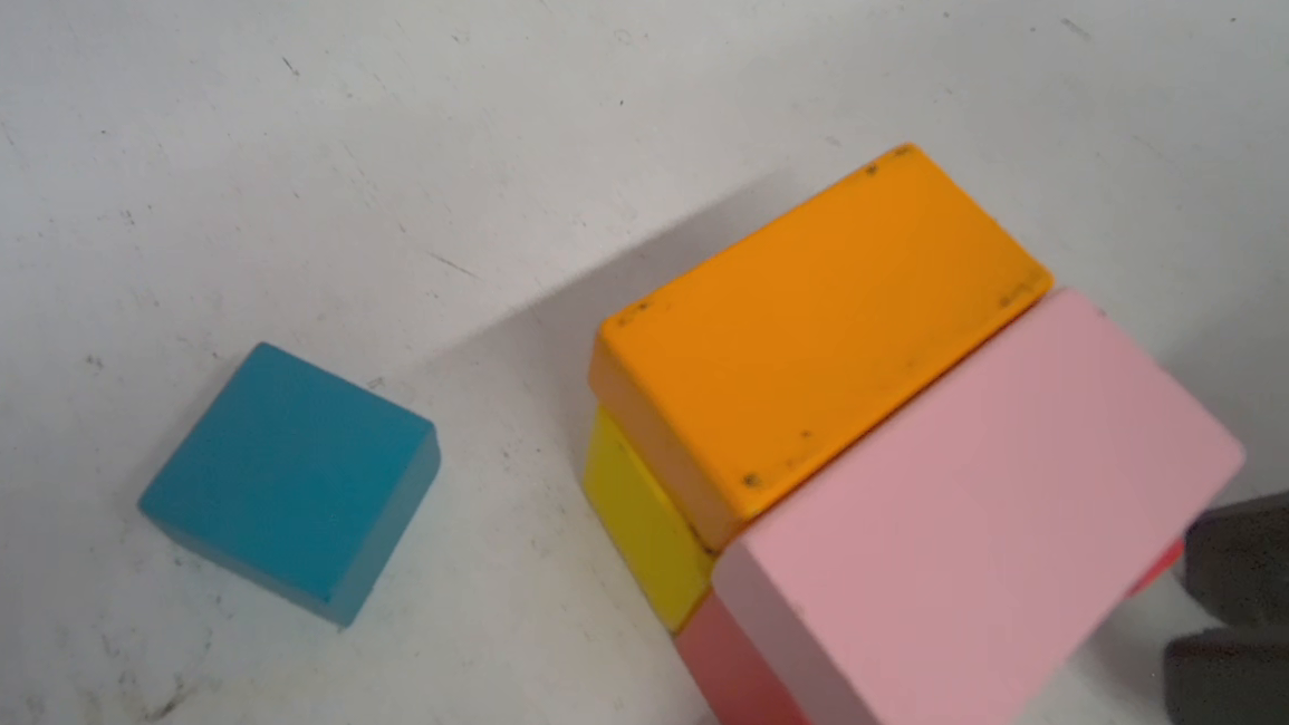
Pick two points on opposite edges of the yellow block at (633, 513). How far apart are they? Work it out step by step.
Real size ~ 2.6 cm
Opposite edges: (588, 450), (698, 605)
Size in pixels = sqrt((698 - 588)**2 + (605 - 450)**2) = 190 px
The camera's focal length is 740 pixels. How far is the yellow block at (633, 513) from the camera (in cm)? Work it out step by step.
Distance = focal length * real size / size in pixels = 740 * 2.6 / 190 = 10.1 cm
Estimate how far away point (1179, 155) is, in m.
0.184
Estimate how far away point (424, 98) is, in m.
0.163
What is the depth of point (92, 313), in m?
0.130
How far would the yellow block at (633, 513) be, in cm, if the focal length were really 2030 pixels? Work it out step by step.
Distance = focal length * real size / size in pixels = 2030 * 2.6 / 190 = 27.8 cm
